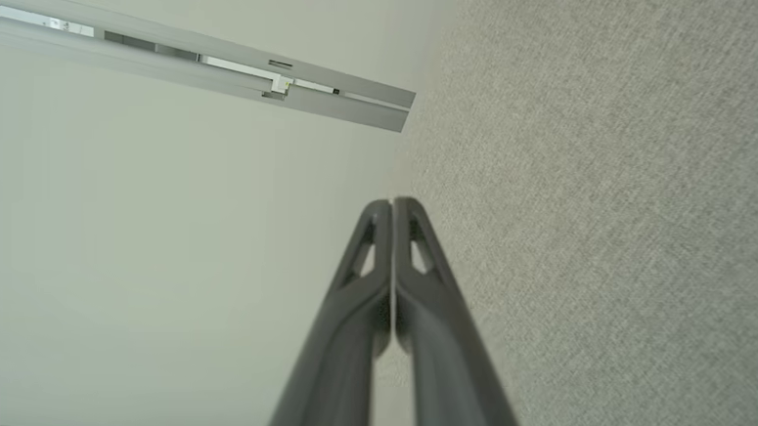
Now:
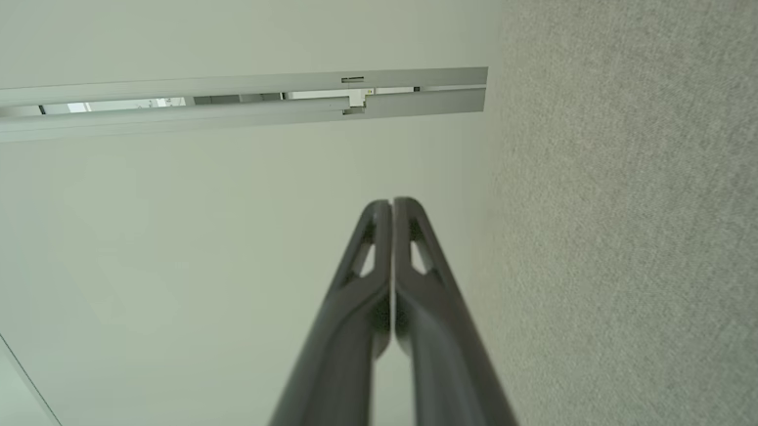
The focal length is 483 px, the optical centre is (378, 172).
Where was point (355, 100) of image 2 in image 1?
[278, 85]
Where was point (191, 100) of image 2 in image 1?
[100, 33]
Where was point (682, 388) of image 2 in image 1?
[525, 404]
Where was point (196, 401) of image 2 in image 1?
[13, 359]
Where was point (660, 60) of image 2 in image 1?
[575, 119]
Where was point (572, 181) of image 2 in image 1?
[472, 208]
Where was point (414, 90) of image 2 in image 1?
[334, 92]
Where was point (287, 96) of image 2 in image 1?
[205, 60]
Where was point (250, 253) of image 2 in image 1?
[122, 212]
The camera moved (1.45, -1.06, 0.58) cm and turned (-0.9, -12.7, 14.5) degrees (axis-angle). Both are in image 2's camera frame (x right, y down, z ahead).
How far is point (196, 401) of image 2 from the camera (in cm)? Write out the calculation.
Match in image 1: (13, 359)
Lens distortion: too large to triangulate
Estimated depth ≈ 109.6 cm
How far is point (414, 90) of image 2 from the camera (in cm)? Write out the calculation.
Match in image 1: (334, 92)
Lens distortion: small
Corrected for the turn = (334, 92) rotated by (0.9, 12.7, -14.5) degrees = (421, 84)
Parallax in x = 421 - 414 = 7 px, too small to triangulate
Estimated depth ≈ 77.5 cm
